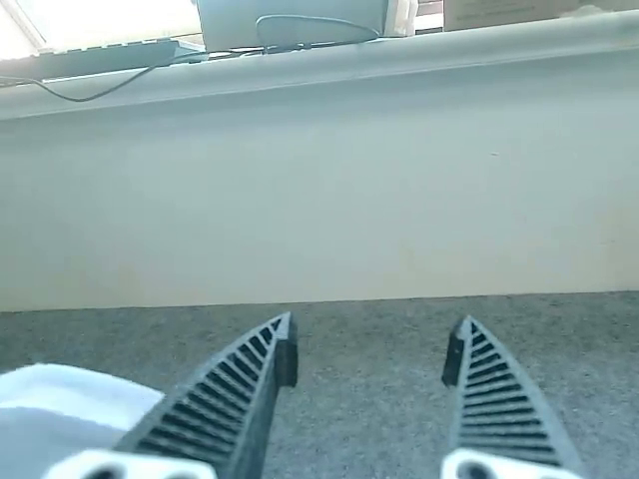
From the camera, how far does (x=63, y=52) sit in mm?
423

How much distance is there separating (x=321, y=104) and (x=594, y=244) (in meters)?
0.317

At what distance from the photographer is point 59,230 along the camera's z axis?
1.765 feet

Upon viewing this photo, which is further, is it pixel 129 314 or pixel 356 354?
pixel 129 314

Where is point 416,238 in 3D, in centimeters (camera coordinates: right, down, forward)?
(9.3, -0.2, 48.9)

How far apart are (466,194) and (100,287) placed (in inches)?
17.86

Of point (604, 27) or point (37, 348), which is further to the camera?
point (37, 348)

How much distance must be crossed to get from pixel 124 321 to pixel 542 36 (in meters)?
0.530

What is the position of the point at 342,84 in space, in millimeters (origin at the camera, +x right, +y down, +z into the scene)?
(11, -149, 430)

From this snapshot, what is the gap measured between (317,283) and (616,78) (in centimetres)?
35.8

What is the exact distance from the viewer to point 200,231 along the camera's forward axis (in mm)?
515

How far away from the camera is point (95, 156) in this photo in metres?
0.490

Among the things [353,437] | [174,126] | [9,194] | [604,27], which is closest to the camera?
[353,437]

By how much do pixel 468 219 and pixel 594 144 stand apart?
0.443 ft

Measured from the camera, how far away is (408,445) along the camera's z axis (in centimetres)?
32.4

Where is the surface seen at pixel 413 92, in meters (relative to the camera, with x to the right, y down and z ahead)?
(0.079, -0.140, 0.427)

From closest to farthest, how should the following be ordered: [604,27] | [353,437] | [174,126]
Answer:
[353,437] → [604,27] → [174,126]

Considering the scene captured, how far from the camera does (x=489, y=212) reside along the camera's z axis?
0.470 meters

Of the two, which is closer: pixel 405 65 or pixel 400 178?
pixel 405 65

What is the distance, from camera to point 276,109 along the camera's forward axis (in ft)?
1.460

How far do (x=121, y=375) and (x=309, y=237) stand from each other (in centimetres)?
23.4

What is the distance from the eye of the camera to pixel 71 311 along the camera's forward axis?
0.579m

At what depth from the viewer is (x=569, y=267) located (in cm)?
48.3
